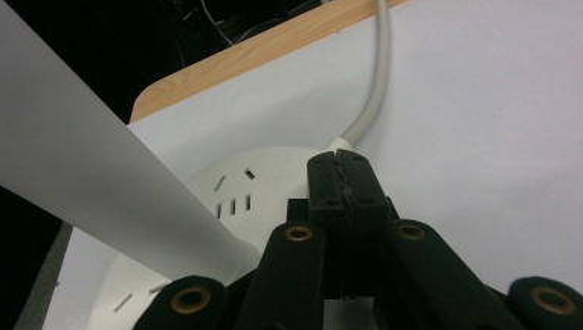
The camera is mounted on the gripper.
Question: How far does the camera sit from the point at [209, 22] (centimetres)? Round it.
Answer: 160 centimetres.

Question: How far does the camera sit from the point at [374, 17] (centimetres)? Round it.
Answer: 24 centimetres.

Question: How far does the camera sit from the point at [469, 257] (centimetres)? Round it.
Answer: 12 centimetres.

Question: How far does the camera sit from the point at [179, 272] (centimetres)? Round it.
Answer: 8 centimetres.

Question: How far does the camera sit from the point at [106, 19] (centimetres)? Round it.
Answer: 109 centimetres.

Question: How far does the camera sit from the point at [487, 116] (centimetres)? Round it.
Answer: 15 centimetres.

